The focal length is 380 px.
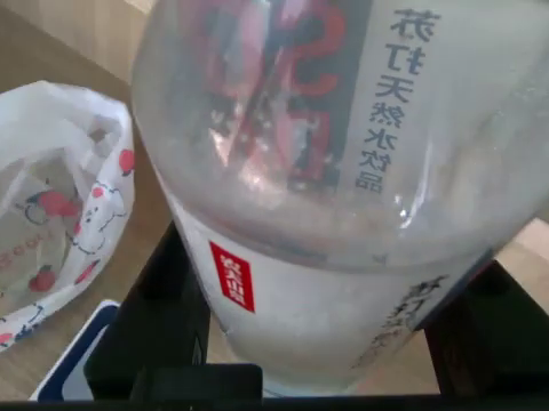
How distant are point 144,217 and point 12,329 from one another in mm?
188

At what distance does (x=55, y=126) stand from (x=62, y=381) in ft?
0.81

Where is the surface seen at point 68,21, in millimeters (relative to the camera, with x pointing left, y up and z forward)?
(326, 292, 575)

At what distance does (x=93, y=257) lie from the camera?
34.3 cm

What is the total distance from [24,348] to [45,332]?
2.0cm

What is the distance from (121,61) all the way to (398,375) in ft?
1.94

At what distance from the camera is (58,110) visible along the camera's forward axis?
378mm

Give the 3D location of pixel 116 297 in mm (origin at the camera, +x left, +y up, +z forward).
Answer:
(166, -97, 385)

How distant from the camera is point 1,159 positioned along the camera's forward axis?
1.131 ft

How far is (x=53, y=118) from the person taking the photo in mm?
376

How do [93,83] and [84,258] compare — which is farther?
[93,83]

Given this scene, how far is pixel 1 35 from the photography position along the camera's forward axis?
1.901 ft

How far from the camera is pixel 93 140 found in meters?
0.41

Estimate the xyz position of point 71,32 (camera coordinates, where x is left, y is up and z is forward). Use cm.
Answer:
(32.6, 27.9, 58.5)

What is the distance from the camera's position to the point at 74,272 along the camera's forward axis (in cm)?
33.1

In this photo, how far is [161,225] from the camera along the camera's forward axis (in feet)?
1.48

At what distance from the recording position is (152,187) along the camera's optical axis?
0.48 metres

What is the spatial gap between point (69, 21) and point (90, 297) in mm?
455

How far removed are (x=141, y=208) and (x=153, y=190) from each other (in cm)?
3.3
